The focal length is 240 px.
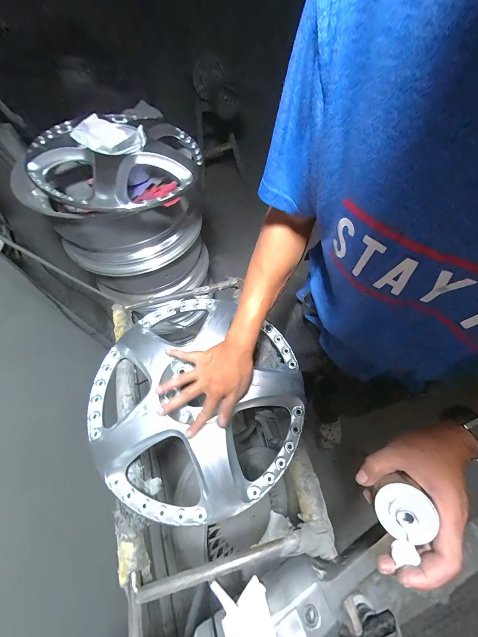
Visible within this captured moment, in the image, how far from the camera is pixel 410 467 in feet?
0.894

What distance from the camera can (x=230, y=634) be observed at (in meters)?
0.307

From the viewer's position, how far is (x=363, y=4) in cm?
15.2

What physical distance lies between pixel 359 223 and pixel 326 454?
1052mm

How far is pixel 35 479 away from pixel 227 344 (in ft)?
2.209

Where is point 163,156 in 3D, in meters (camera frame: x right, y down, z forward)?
(-0.187, -0.403, 0.589)

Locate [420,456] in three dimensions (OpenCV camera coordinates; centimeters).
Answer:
(21.1, 16.2, 27.6)

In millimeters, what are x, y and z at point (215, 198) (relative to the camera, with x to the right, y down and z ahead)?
(-170, -858, 1691)

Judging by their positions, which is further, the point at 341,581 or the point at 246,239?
the point at 246,239

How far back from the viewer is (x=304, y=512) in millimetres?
419

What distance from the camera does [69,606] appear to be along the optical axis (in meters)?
0.533

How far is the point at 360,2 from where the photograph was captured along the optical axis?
0.152 metres

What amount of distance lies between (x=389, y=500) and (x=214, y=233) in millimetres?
1712

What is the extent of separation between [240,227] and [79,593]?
194.3 centimetres

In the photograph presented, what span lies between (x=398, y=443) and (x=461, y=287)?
197mm

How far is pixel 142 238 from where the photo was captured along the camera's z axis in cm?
70.5

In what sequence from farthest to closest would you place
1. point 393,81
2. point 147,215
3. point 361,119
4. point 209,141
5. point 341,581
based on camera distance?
point 209,141, point 147,215, point 341,581, point 361,119, point 393,81

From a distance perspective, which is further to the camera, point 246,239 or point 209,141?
point 246,239

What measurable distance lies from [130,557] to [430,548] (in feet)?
1.412

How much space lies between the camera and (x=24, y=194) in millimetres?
707

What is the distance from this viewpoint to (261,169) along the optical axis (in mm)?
1881

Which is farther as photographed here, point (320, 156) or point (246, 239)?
point (246, 239)

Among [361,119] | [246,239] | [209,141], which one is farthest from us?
[246,239]
